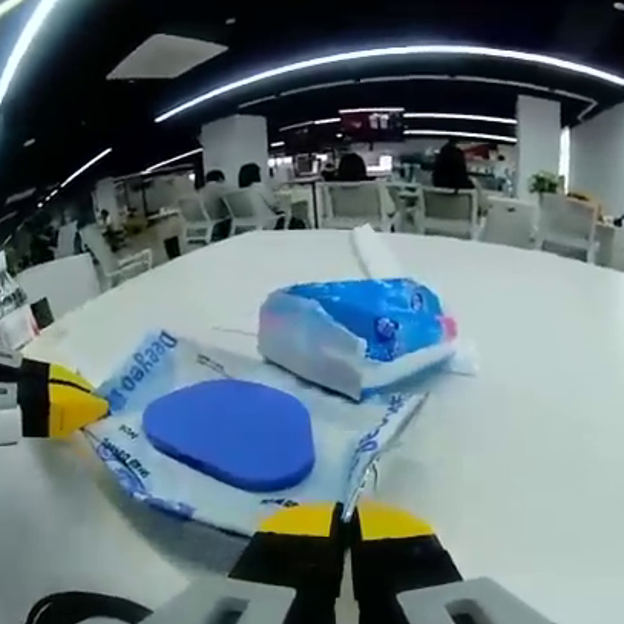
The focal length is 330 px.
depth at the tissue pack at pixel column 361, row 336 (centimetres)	21.5
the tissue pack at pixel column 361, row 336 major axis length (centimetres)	15.7
